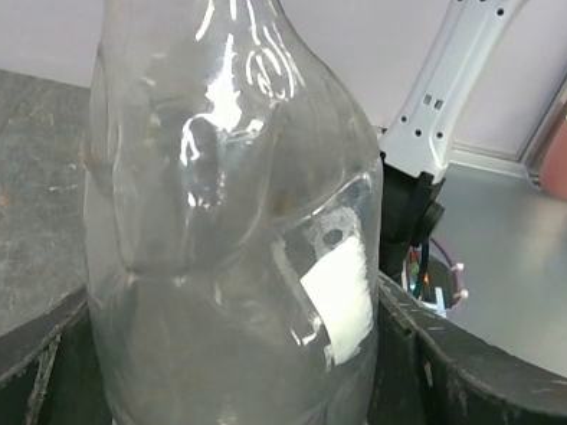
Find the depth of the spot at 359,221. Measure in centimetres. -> 10.3 cm.
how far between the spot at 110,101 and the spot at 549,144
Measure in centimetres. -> 85.8 cm.
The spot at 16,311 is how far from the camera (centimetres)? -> 50.3 cm.
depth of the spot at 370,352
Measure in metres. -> 0.116 m.
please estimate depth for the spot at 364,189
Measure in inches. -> 4.1 in.
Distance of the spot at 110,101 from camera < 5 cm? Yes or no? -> No.
